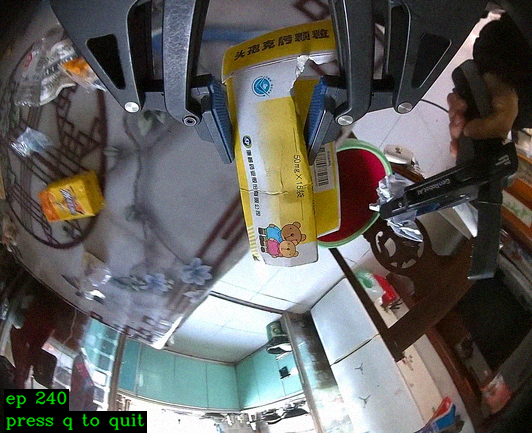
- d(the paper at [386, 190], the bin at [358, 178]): 32.5cm
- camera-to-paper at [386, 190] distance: 21.3cm
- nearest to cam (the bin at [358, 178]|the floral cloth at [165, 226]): the floral cloth
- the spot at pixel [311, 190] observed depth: 10.7cm
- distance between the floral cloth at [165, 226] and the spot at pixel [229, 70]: 25.0cm
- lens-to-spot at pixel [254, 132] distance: 9.9cm
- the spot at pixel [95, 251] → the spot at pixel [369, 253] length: 175.4cm
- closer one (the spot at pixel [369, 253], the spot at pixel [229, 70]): the spot at pixel [229, 70]
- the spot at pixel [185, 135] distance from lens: 22.3cm
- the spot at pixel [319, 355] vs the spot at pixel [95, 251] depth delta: 118.6cm
